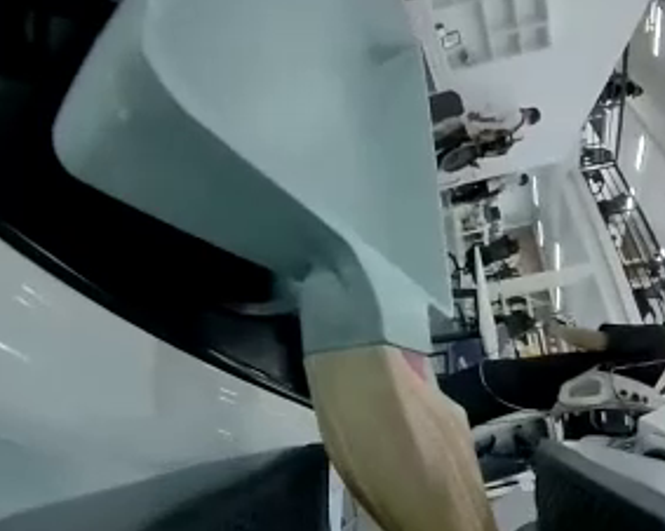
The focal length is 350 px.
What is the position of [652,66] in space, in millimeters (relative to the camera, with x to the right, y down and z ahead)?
(6621, -4573, 5098)

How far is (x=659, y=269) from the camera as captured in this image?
4387 millimetres

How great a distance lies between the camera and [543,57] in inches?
123.29

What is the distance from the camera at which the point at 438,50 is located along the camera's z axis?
3236mm

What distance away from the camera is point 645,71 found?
531.1cm

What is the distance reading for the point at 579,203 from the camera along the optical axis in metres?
5.29

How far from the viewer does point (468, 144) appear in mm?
3675

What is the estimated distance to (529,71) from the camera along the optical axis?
129.67 inches

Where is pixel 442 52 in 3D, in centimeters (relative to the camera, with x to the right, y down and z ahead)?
(104.7, -225.8, 328.0)

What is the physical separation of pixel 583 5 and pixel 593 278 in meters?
4.02

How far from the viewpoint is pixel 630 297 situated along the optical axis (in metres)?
4.13

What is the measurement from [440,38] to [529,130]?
1.77 metres

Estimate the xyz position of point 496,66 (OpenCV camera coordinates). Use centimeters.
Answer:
(169.2, -223.7, 331.9)

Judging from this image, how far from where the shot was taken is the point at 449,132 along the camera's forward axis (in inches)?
150.98
